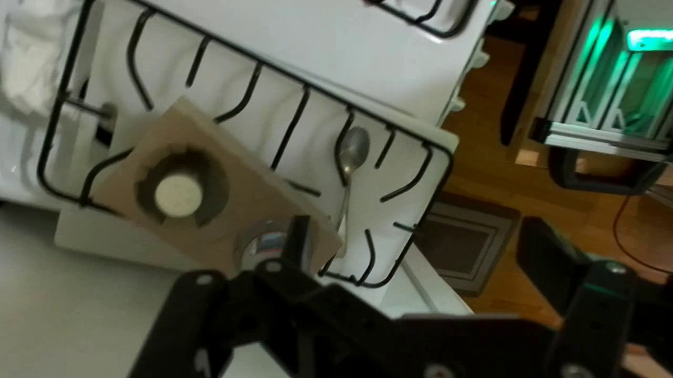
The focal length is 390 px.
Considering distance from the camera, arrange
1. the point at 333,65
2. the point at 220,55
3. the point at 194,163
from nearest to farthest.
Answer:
the point at 194,163, the point at 220,55, the point at 333,65

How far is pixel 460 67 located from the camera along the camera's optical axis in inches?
19.58

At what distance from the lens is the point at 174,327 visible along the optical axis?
9.0cm

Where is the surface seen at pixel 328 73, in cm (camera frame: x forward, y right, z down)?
(46.7, -1.3, -14.2)

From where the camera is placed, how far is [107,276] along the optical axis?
0.458m

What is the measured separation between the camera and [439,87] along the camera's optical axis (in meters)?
0.501

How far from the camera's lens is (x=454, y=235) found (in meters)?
1.701

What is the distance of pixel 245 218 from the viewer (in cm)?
38.4

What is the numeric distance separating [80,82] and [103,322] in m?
0.251

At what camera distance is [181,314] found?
0.094 meters

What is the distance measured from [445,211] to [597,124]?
0.955 meters

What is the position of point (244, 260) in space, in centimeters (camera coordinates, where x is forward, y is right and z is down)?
(37.8, -9.3, 6.9)

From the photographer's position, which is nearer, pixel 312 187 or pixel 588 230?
pixel 312 187

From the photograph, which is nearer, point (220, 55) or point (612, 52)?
point (220, 55)

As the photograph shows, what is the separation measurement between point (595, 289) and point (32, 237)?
0.573 metres

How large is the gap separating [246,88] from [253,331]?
1.203 ft

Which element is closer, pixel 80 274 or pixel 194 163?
pixel 194 163

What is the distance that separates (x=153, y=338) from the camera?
0.283 ft

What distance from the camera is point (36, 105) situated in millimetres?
388

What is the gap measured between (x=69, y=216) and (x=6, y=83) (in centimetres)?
15.0

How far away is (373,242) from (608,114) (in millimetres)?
537

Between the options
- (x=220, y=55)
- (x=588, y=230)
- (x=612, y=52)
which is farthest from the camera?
(x=588, y=230)

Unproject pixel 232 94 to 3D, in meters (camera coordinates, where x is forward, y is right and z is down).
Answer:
(0.436, -0.121, -0.109)
